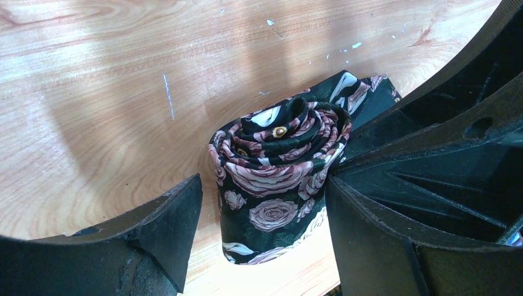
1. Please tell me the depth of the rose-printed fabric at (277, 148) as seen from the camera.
That's 12.6 centimeters.
